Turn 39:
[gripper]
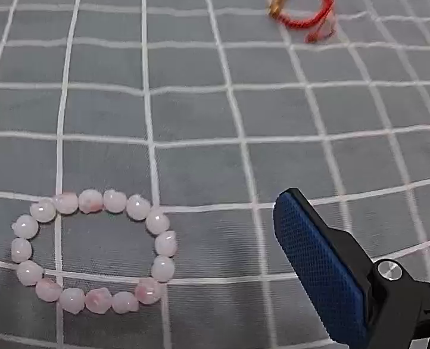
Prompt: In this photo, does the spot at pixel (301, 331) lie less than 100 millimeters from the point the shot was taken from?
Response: No.

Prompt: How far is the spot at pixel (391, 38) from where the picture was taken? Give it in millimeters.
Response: 261

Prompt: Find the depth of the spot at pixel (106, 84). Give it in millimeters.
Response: 204

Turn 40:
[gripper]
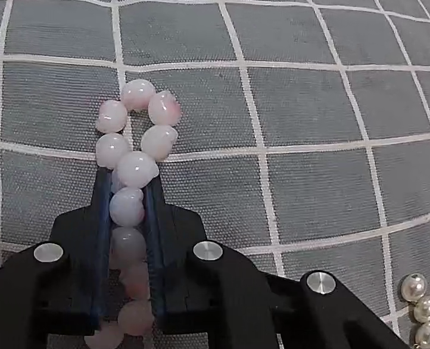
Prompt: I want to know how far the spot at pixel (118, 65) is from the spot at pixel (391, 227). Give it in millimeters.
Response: 132

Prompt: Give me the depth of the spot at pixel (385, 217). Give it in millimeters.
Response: 143

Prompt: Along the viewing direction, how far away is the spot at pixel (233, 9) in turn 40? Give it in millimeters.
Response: 157

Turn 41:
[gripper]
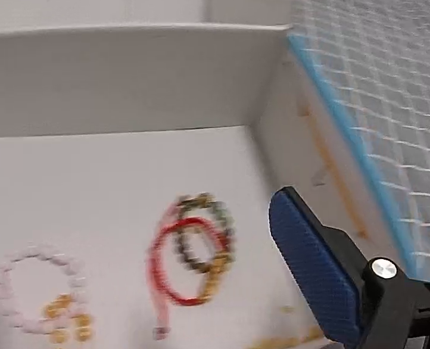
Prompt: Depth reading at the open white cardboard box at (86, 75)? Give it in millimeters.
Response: 268

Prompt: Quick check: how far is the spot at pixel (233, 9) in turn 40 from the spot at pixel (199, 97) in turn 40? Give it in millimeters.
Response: 52

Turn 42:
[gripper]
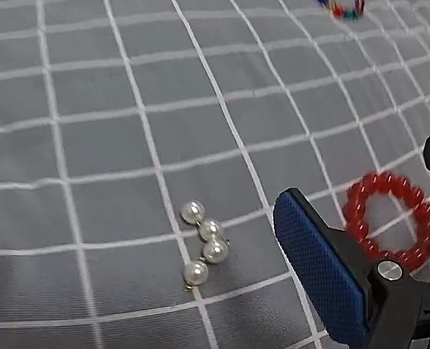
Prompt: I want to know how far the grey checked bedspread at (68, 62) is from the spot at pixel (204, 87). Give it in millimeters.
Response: 87

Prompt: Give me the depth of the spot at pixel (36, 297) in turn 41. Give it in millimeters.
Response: 237

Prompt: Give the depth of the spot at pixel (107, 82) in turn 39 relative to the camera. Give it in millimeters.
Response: 205

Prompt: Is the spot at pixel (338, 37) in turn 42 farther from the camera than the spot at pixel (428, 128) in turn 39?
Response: Yes.

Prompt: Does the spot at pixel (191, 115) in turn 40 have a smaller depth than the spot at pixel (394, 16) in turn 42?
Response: Yes.

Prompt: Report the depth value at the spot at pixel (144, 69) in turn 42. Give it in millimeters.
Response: 216

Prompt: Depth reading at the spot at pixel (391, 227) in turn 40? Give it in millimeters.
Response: 142

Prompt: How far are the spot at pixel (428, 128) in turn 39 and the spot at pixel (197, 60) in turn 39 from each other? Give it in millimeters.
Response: 168

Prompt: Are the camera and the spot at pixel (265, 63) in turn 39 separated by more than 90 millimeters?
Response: Yes.

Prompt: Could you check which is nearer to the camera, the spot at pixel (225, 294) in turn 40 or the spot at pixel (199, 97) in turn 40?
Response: spot at pixel (225, 294) in turn 40

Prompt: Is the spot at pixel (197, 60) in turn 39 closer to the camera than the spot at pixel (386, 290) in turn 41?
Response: No.

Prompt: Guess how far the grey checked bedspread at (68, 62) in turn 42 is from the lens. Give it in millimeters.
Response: 205

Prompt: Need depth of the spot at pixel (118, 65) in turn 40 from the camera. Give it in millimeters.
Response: 134

